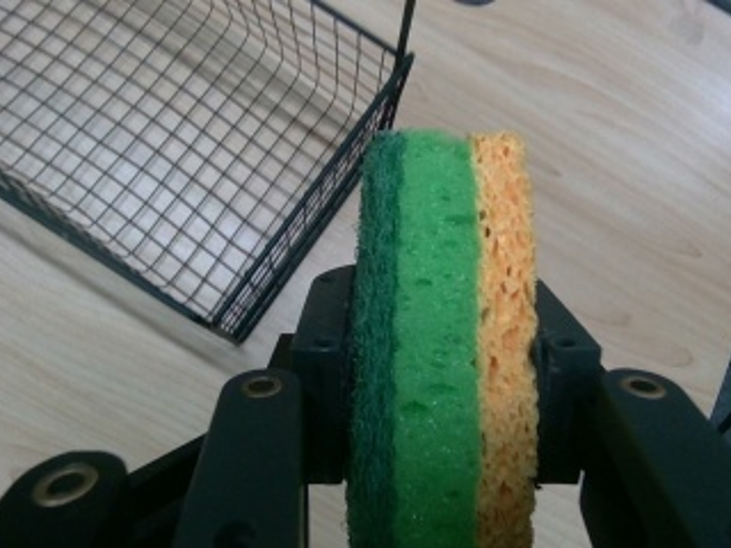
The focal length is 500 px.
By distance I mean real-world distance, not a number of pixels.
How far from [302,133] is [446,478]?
0.248 metres

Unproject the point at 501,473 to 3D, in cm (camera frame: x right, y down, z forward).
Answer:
(1.9, 2.7, 6.7)

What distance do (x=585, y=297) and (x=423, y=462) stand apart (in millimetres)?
241

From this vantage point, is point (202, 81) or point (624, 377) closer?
point (624, 377)

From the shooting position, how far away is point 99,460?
62mm

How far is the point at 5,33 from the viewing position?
281 millimetres

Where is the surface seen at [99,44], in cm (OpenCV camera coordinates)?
(-15.0, -13.0, 28.3)

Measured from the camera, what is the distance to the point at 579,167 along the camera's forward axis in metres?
0.297

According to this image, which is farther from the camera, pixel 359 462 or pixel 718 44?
pixel 718 44

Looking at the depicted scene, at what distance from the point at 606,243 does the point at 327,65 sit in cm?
19.6

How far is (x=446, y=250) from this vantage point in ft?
0.240

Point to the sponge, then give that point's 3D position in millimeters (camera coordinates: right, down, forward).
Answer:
[444, 343], at (11, 10, 70)

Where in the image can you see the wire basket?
(275, 245)

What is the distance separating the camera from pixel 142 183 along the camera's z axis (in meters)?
0.267

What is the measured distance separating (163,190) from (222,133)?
4.6 cm

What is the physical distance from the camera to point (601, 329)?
0.273 m

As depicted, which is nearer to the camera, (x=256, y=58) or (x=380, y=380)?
(x=380, y=380)

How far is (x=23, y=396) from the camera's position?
0.240m

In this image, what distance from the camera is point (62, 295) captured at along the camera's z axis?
25.3cm
